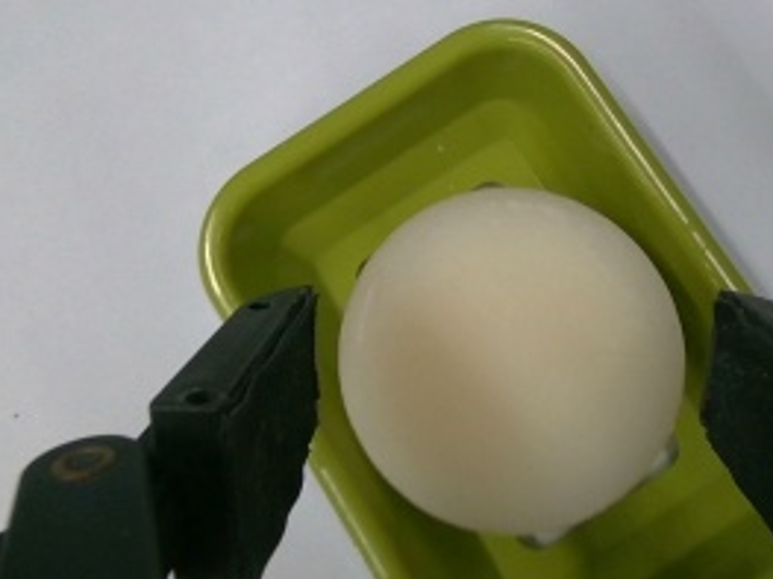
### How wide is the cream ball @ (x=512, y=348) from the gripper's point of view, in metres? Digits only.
0.063

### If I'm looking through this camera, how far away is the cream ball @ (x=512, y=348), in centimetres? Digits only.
11.7

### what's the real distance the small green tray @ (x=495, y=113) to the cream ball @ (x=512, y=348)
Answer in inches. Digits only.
2.5

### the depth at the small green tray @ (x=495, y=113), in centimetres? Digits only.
15.4

